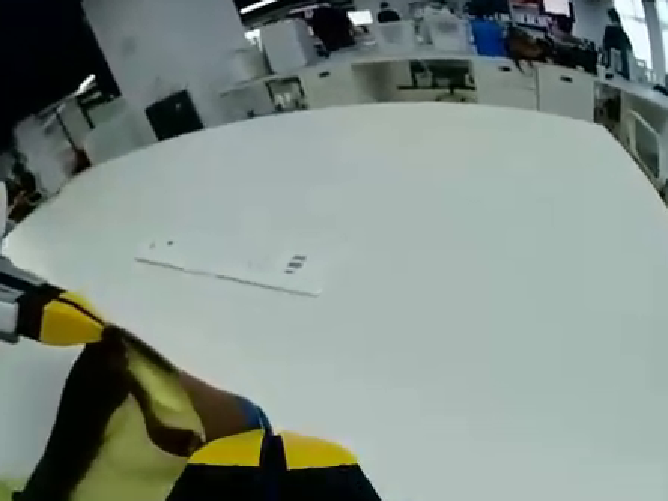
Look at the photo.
For my depth test, please say which of point [348, 357] and point [438, 77] is the farther object.

Point [438, 77]

Looking at this photo, what's the depth of point [166, 85]? (in inches) A rough figure will do.

About 95 in

For this image, is point [45, 247] less than 40 in away from the camera?

Yes

Where along the depth axis is point [6, 300], counting from the camera? (in inches) A rough figure will do.

About 4 in

Estimate the real-world distance between point [476, 376] and point [166, 85]. (in inches) A rough figure will do.

About 126 in

